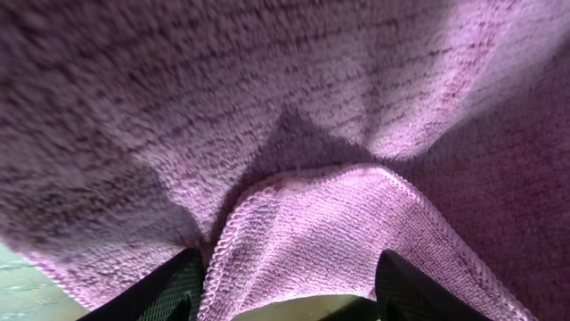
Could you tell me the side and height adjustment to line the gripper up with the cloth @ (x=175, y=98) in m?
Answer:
left 0.024 / up 0.056
